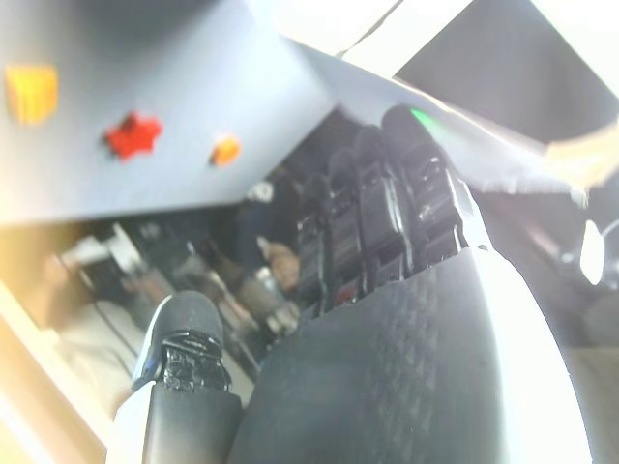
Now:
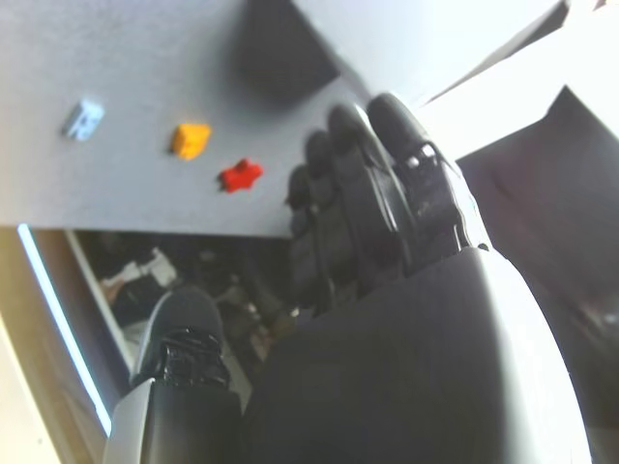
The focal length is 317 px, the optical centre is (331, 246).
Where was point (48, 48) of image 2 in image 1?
out of view
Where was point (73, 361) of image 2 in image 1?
out of view
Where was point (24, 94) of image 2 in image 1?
out of view
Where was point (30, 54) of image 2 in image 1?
out of view
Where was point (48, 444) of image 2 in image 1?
out of view
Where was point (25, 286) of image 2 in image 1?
out of view
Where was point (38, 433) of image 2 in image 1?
out of view
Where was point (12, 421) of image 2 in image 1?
out of view
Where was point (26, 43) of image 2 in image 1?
out of view
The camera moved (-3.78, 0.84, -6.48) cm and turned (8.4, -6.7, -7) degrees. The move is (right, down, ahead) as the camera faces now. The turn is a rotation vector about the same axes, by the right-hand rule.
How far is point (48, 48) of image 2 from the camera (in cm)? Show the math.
Same point in image 1: out of view, so can't triangulate
Estimated depth ≈ 20.9 cm
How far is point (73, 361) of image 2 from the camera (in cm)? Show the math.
Same point in image 1: out of view, so can't triangulate
Estimated depth ≈ 49.9 cm
